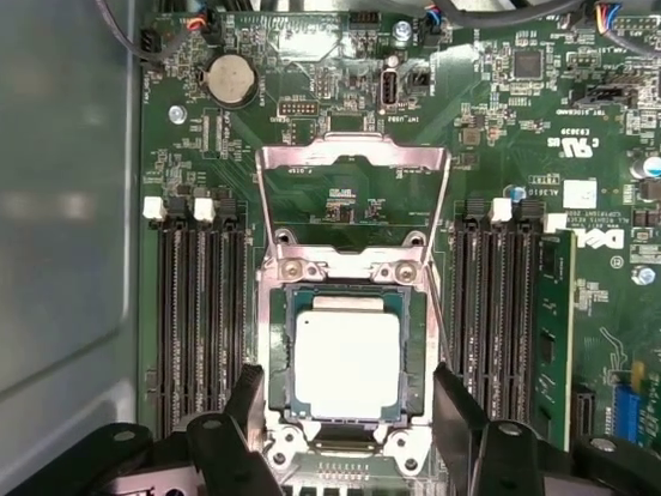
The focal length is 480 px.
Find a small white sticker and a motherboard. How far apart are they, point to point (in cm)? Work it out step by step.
Small white sticker: at (580, 193), depth ≈ 19.6 cm
Motherboard: at (386, 195), depth ≈ 20.0 cm
Gap in the image plane ≈ 8.0 cm
Depth gap = 20.0 - 19.6 = 0.4 cm
Straight-line distance = √(gap in the image plane² + depth gap²) = √(8.0² + 0.4²) = 8.0 cm
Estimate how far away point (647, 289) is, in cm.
19.5
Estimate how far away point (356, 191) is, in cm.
20.1
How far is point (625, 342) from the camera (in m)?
0.196
